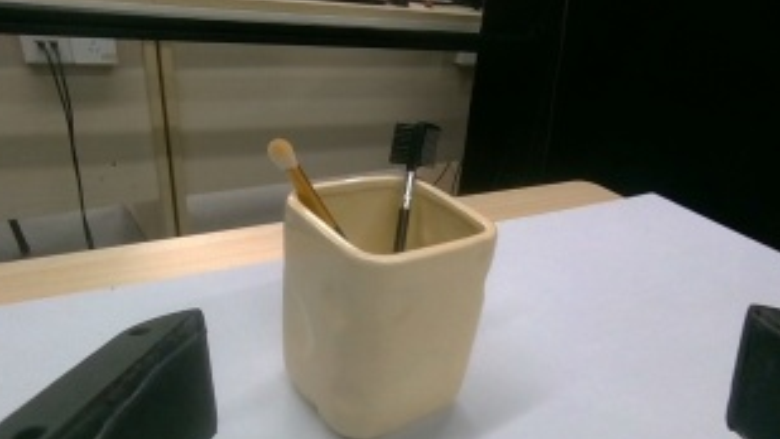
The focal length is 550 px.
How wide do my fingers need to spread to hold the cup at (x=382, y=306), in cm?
9.9 centimeters
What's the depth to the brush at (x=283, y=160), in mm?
249 millimeters
